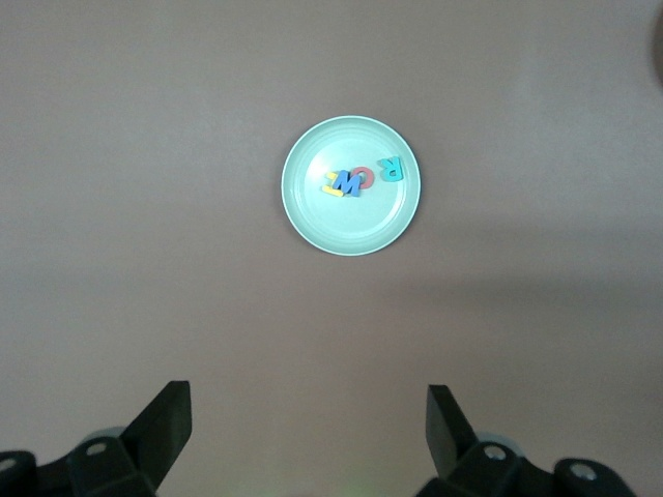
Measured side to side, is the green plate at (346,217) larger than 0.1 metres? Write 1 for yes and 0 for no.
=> 1
